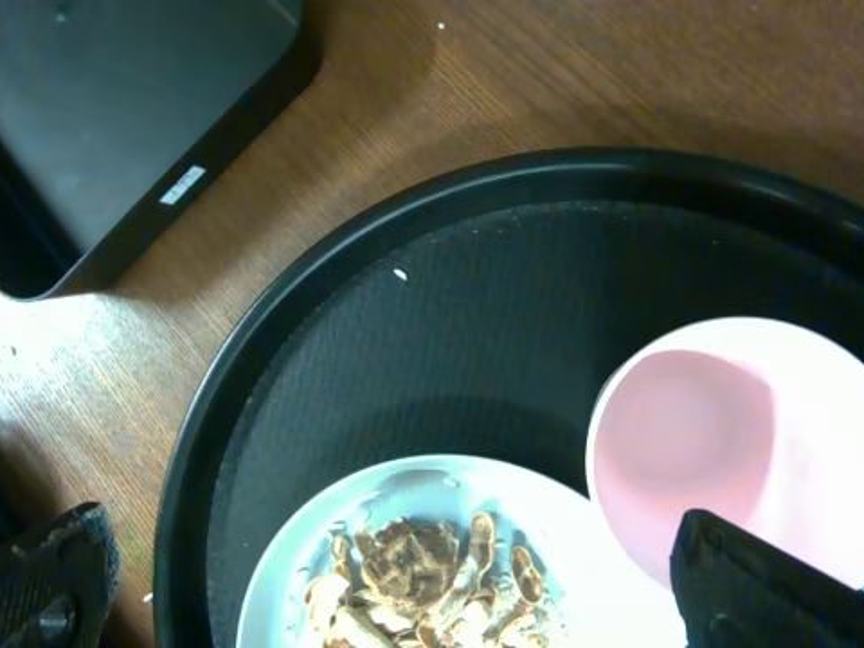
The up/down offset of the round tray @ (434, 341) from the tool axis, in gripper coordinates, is 4 cm down.
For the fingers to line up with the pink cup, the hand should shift 13 cm to the right.
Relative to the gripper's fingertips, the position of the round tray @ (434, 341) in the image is higher.
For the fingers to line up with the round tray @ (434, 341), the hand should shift 2 cm to the right.
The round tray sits 25 cm from the camera.
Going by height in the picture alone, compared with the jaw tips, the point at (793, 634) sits lower.
